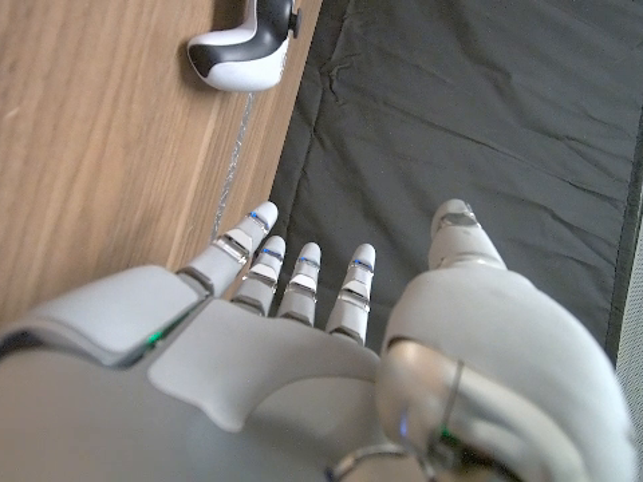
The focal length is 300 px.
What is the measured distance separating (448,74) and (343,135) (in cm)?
28.1

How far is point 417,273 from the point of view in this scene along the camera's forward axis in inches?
24.45

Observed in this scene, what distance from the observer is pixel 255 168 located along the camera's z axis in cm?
43.1

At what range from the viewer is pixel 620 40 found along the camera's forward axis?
75.4cm

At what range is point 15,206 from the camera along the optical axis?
0.11m

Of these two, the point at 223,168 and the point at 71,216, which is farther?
the point at 223,168

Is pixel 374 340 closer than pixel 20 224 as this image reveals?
No

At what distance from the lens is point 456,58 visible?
68.7 centimetres

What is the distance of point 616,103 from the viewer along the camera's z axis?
0.74 metres

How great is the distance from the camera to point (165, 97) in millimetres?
183

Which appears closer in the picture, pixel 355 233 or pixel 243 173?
pixel 243 173

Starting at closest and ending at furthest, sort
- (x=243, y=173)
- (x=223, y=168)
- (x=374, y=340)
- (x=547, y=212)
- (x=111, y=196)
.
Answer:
(x=111, y=196)
(x=223, y=168)
(x=243, y=173)
(x=374, y=340)
(x=547, y=212)

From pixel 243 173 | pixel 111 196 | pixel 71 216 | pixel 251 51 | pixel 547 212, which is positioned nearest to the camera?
pixel 71 216

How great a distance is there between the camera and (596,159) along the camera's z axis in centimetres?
71.1

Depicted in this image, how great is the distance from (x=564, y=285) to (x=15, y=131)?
86.5cm

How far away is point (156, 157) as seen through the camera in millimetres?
189

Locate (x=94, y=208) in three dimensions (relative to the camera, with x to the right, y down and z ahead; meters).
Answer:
(-0.113, -0.015, 0.148)

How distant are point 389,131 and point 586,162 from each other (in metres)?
0.48

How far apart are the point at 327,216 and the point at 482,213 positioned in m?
0.34

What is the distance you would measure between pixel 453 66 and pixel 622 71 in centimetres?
44.6

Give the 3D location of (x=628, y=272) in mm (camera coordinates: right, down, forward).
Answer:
(711, 68, 689)

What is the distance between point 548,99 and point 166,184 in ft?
2.81

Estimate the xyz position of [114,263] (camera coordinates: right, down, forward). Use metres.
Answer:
(-0.121, 0.012, 0.173)
